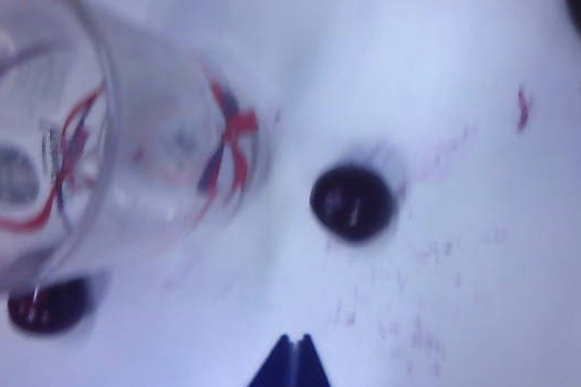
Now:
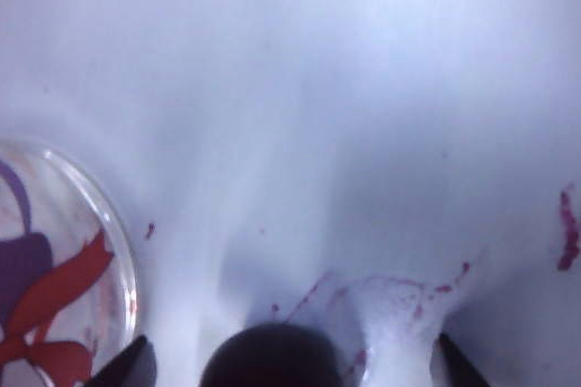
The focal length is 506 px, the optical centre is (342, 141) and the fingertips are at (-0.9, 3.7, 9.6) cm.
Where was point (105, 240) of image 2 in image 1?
[255, 117]
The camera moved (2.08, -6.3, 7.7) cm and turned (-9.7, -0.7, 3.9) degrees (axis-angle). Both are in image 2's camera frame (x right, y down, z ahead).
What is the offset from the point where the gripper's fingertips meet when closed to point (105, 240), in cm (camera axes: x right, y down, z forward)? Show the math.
Match in image 1: (255, 117)
Lens distortion: small
With the camera's turn undone = (255, 117) rotated by (9.7, 0.7, -3.9) degrees = (255, 36)
Disparity in y = 36 - 240 = -204 px
Pixels from centre = 36 - 141 = -105 px
Depth = (focal length × move down - pixels from centre × move ahead) / disparity = (506 × (-6.3) - (-105) × 7.7) / (-204) = (-3187.8 - (-808.5)) / (-204) = -2379.3 / (-204) = 11.7 cm
Right of the camera = (x - centre x) × depth / focal length = (105 - 342) × 11.7 / 506 = -5.5 cm
Down from the camera = (y - centre y) × depth / focal length = (240 - 141) × 11.7 / 506 = 2.3 cm
Offset = (right, down, depth) - fingertips = (-5.5, 2.3, 11.7) - (-0.9, 3.7, 9.6) = (-4.6, -1.4, 2.1) cm
Would the fingertips close on that exact spot? no
